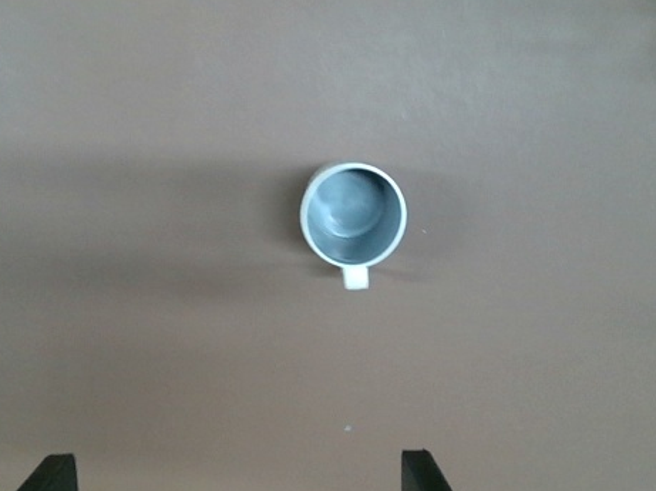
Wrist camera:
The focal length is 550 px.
Checking alignment with the cup: does the arm go left or right? Use a full sentence. -> The side of the gripper that the cup is on is the right.
Give me the range from the camera to the cup. Use a full sentence. -> From where the picture was taken, the cup is about 53.5 centimetres away.
